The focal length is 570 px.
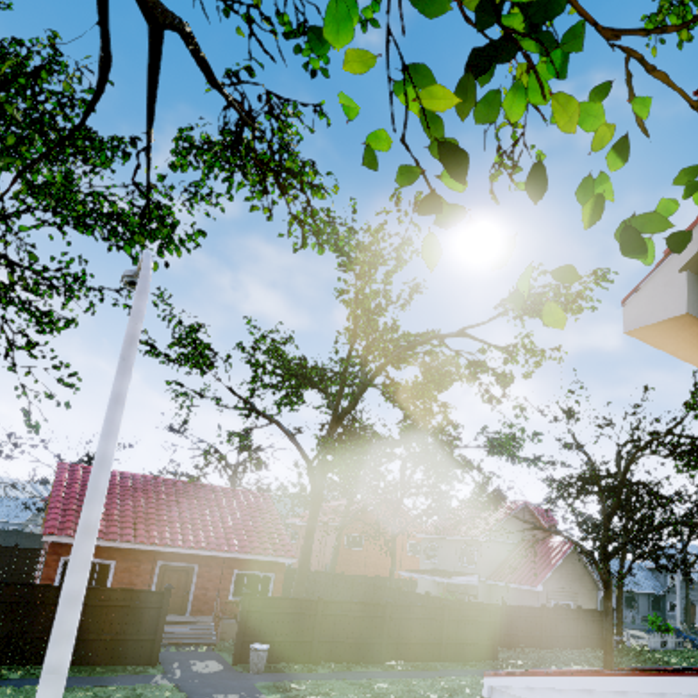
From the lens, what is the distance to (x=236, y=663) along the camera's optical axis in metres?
19.6

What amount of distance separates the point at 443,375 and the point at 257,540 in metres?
20.8

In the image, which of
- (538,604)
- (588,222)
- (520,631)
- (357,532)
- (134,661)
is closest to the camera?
(588,222)

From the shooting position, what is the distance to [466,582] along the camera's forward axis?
3840 centimetres

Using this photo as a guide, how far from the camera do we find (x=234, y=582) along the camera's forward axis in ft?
86.8

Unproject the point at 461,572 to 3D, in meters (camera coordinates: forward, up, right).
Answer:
(40.85, -17.16, 8.61)

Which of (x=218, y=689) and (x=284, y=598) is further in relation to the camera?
(x=284, y=598)

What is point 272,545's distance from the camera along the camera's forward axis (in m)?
27.8

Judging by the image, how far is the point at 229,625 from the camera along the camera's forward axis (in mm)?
23952

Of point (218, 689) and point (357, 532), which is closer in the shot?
point (218, 689)

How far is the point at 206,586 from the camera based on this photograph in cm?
2587

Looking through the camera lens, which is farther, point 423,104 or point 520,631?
point 520,631

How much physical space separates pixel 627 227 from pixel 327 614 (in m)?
22.2

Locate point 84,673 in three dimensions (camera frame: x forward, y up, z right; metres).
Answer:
(17.04, -9.83, -7.82)

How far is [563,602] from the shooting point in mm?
35583

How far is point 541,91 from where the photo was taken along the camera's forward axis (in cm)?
221

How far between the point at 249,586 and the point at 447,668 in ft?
33.2

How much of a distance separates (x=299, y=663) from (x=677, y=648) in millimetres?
29245

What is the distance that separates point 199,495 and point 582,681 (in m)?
28.9

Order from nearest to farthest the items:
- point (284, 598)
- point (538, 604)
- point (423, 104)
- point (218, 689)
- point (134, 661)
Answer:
point (423, 104) < point (218, 689) < point (134, 661) < point (284, 598) < point (538, 604)

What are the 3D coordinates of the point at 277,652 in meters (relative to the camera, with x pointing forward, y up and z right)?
(20.37, -11.38, -2.62)

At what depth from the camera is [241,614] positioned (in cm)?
2015

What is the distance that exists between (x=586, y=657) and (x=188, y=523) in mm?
22107
